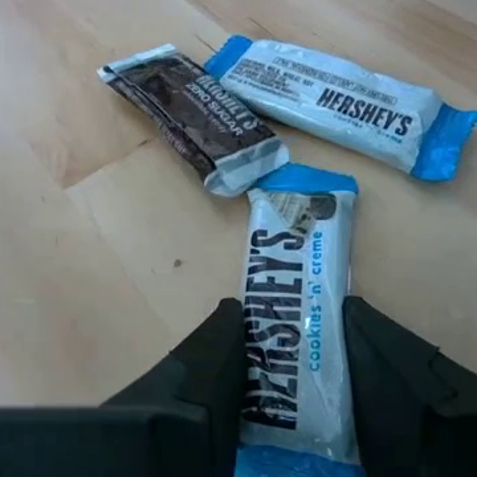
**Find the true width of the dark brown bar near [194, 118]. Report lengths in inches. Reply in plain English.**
In reality, the dark brown bar near [194, 118] is 1.0 in wide.

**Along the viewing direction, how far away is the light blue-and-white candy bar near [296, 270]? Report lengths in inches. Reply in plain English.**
The light blue-and-white candy bar near [296, 270] appears at a camera distance of 4.3 in.

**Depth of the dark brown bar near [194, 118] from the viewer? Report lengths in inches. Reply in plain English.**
Along the camera's viewing axis, the dark brown bar near [194, 118] is 5.4 in out.

